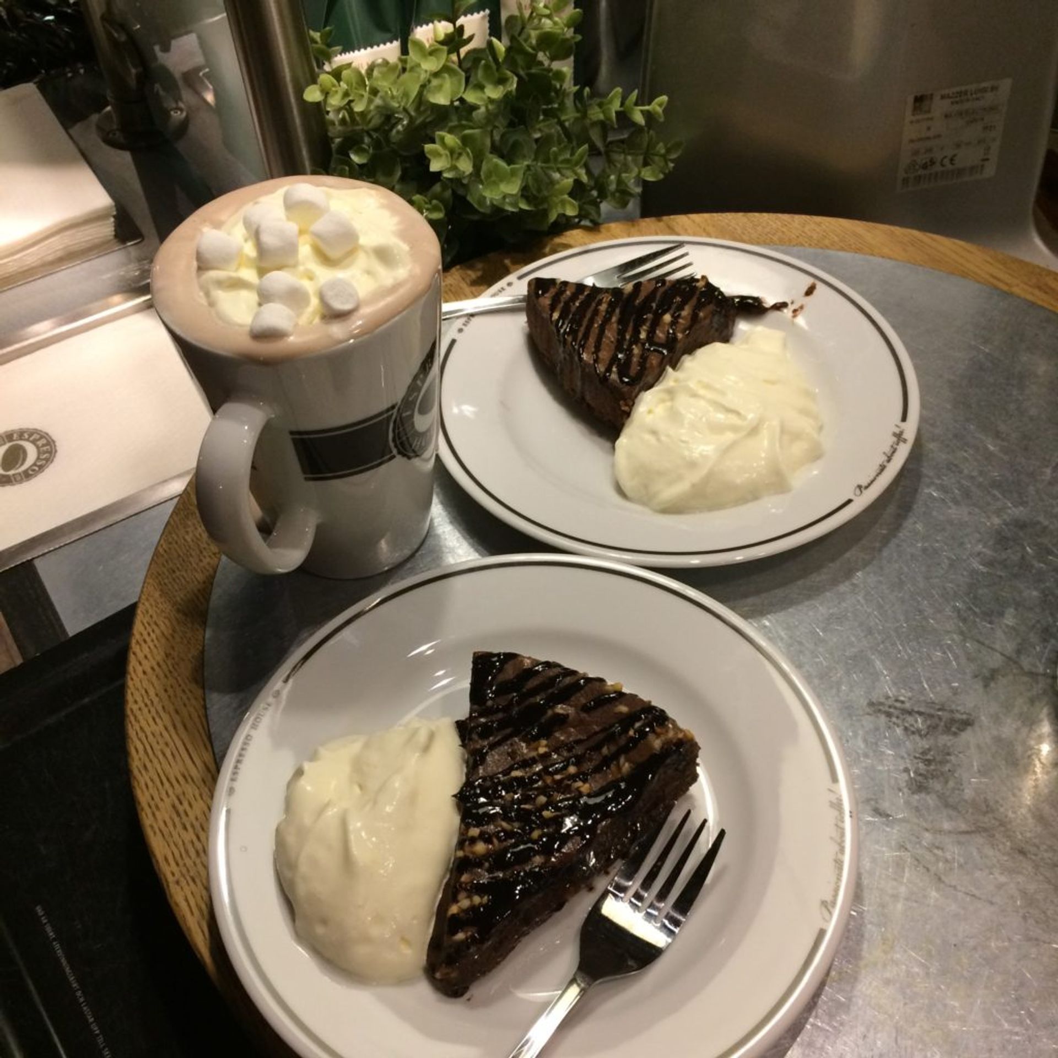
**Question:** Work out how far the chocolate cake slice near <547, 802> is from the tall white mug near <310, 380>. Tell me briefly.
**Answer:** approx 155 mm

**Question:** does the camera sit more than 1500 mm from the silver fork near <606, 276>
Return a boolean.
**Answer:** False

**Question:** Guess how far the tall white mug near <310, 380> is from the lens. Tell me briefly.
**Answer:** Looks like 460 mm.

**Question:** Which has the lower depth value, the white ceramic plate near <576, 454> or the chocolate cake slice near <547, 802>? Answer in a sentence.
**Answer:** That's the chocolate cake slice.

